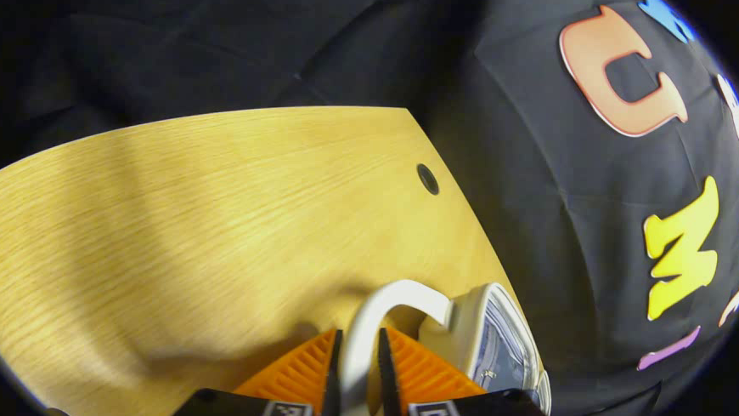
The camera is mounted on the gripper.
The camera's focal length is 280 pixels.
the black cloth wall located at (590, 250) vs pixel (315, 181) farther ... black cloth wall located at (590, 250)
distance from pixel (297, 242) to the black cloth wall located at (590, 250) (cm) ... 53.8
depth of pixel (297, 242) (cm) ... 15.0
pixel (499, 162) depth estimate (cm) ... 43.0
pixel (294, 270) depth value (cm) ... 14.0
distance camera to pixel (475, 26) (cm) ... 34.5
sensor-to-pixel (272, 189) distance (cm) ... 15.2
